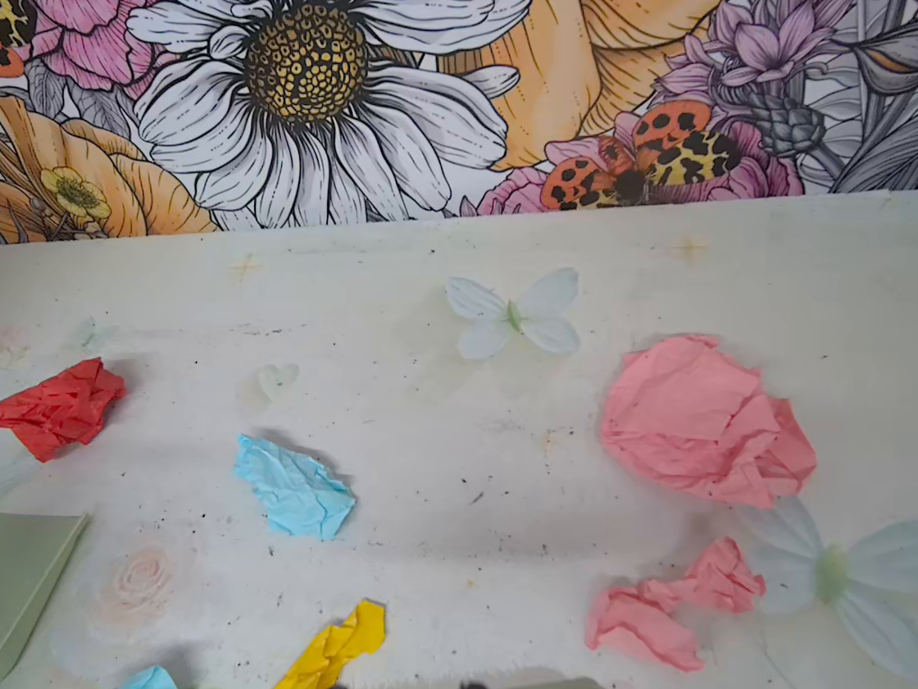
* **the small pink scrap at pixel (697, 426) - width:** 77 millimeters
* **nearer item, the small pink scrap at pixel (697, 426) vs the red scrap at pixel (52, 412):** The small pink scrap
